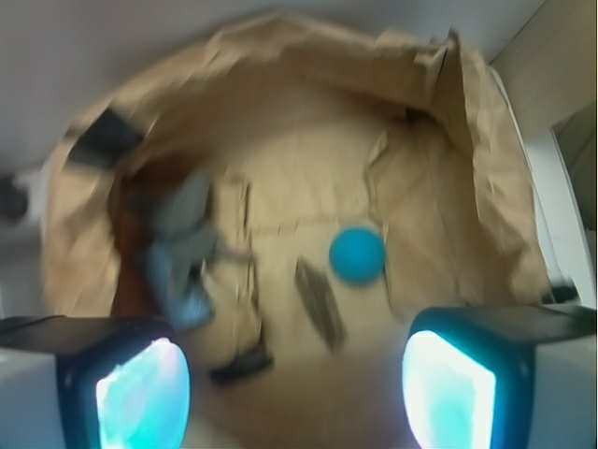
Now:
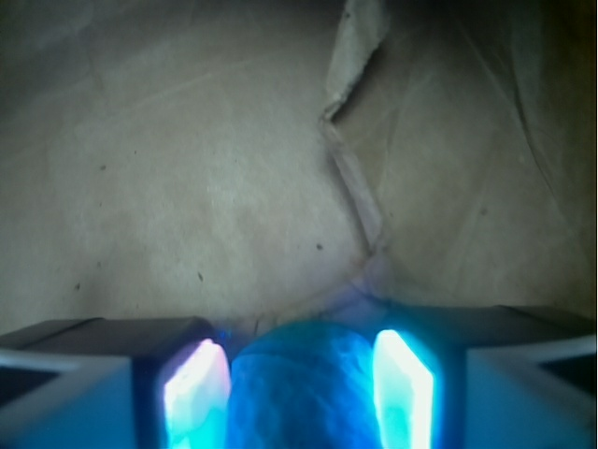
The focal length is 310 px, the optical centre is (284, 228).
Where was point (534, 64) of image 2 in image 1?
[437, 157]
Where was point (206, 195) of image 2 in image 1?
[326, 179]
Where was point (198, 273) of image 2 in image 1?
[320, 201]
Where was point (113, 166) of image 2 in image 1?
[299, 164]
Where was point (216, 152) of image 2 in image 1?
[331, 166]
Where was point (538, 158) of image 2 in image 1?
[432, 187]
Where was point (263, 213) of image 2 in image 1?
[342, 188]
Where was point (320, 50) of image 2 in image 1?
[370, 139]
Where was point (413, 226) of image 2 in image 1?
[385, 200]
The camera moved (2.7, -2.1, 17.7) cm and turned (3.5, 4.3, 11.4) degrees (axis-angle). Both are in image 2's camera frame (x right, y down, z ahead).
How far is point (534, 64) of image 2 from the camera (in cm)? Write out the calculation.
Match in image 1: (437, 157)
Lens distortion: too large to triangulate
Estimated depth ≈ 6.9 cm
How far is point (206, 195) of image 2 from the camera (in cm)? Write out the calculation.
Match in image 1: (326, 179)
Lens distortion: small
Corrected for the turn = (326, 179) rotated by (-3.5, -4.3, -11.4) degrees = (294, 193)
Disparity in x = 294 - 206 = 88 px
Pixels from centre = 294 - 284 = 10 px
Depth = (focal length · move right - pixels from centre · move ahead) / disparity = (310 · 2.7 - 10 · 17.7) / 88 = (837 - 177) / 88 = 660 / 88 = 7.5 cm
